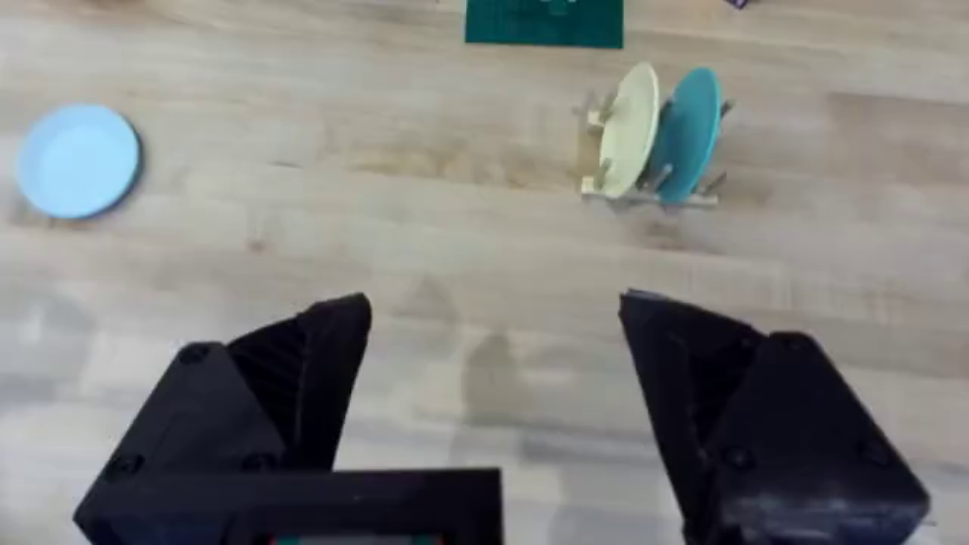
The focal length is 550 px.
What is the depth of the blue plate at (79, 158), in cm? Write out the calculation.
Actual span ~ 11.8 cm
Opposite edges: (18, 161), (138, 161)
Span in the image = 138 - 18 = 120 px
Distance from the camera = focal length * actual span / span in the image = 550 * 11.8 / 120 = 54.1 cm
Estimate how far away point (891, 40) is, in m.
0.56
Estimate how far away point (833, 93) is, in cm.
55.3
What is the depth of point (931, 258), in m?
0.52
